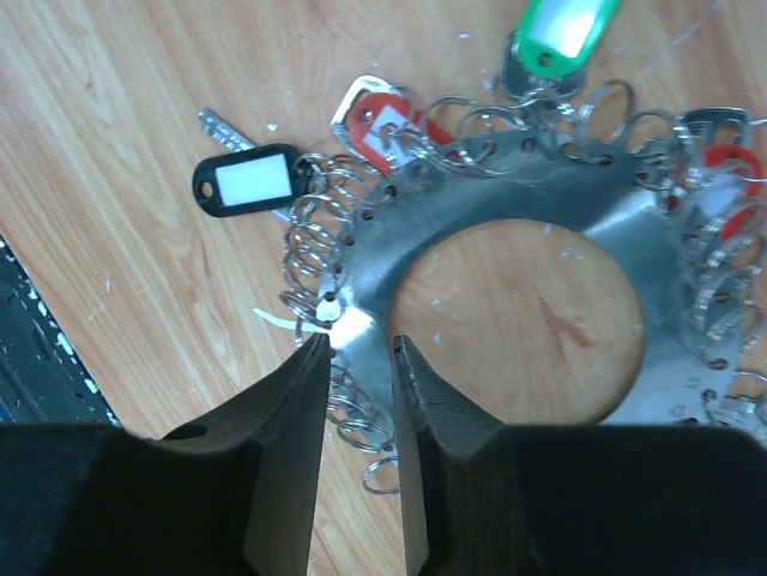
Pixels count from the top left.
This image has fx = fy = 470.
Q: If a push sent the green tag located at <560, 30> sliding away from the red tag located at <379, 108>, which direction would it head from the camera's viewpoint, left or right?
A: Right
Q: Moving from the red tag located at <379, 108> to the green tag located at <560, 30>, does the horizontal pixel coordinate increase?
A: Yes
